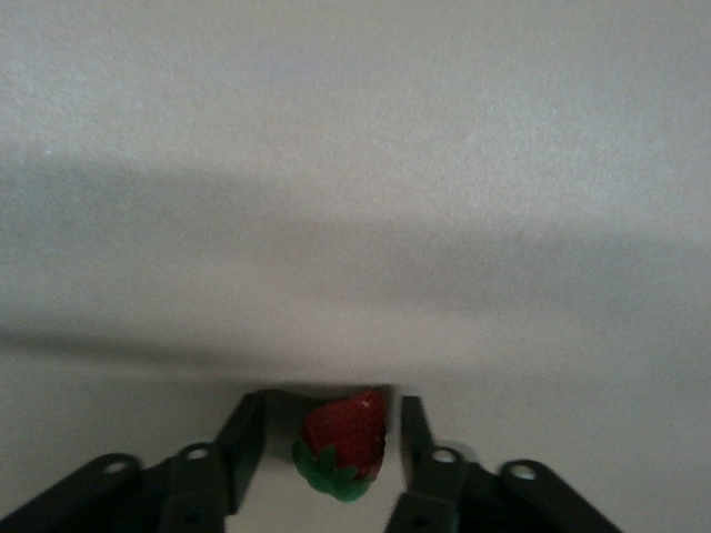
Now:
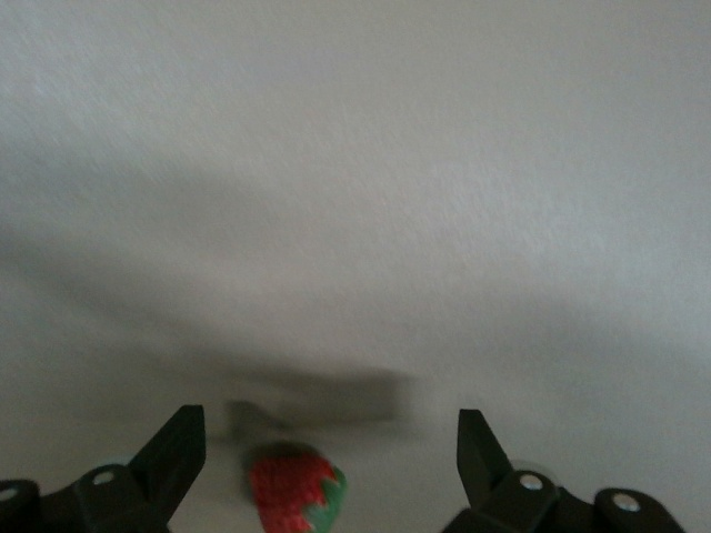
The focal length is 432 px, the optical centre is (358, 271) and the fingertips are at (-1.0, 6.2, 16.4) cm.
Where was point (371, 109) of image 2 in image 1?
[391, 87]
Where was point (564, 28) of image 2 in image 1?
out of view
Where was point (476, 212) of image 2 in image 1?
[527, 174]
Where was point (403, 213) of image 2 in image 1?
[446, 191]
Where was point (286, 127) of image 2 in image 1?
[304, 128]
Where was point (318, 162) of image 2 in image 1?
[345, 158]
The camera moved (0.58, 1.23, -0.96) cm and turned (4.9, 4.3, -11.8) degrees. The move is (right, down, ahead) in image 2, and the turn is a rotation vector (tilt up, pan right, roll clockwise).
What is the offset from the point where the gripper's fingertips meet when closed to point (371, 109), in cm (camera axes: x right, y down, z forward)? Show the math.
In image 1: (391, 87)
Lens distortion: small
Without the rotation = (391, 87) rotated by (-4.9, -4.3, 11.8) degrees = (390, 137)
Shift in y = 137 - 109 = 28 px
Pixels from centre = 137 - 271 = -134 px
Depth = (focal length * move down - pixels from centre * move ahead) / shift = (432 * 1.23 - (-134) * (-0.96)) / 28 = (531.36 - 128.64) / 28 = 402.72 / 28 = 14.4 cm
Right of the camera = (x - centre x) * depth / focal length = (371 - 358) * 14.4 / 432 = 0.4 cm
Down from the camera = (y - centre y) * depth / focal length = (109 - 271) * 14.4 / 432 = -5.4 cm
From the fingertips = (right, down, depth) - fingertips = (0.4, -5.4, 14.4) - (-1.0, 6.2, 16.4) = (1.4, -11.6, -2.0) cm
Would closing now pinch that exact spot? no
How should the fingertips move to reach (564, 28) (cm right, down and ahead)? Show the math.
In image 1: out of view, so can't triangulate
Depth ≈ 16.0 cm
Right of the camera = (x - centre x) * depth / focal length = (564 - 358) * 16.0 / 432 = 7.6 cm
Down from the camera = (y - centre y) * depth / focal length = (28 - 271) * 16.0 / 432 = -9.0 cm
From the fingertips = (right, down, depth) - fingertips = (7.6, -9.0, 16.0) - (-1.0, 6.2, 16.4) = (8.6, -15.2, -0.4) cm
Would closing now pinch that exact spot? no
